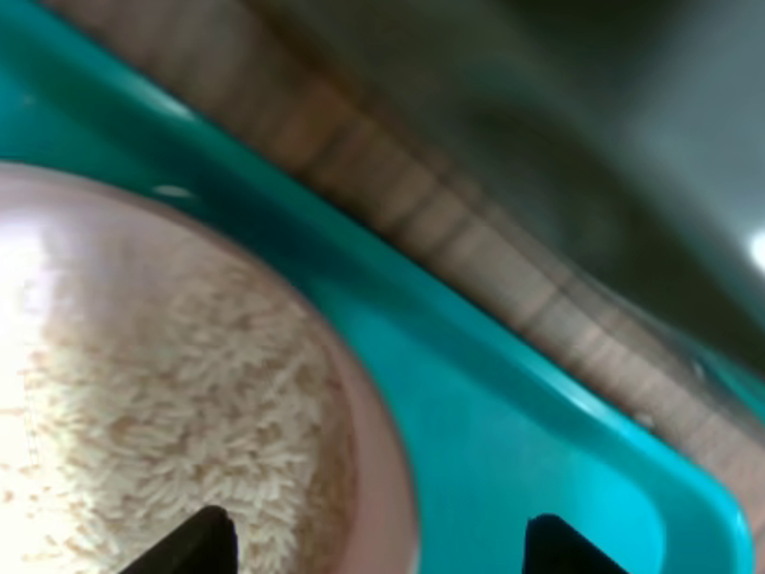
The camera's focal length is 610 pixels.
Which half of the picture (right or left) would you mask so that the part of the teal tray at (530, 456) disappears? right
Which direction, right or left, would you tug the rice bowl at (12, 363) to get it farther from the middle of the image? left
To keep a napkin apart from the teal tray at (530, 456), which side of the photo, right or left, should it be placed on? left
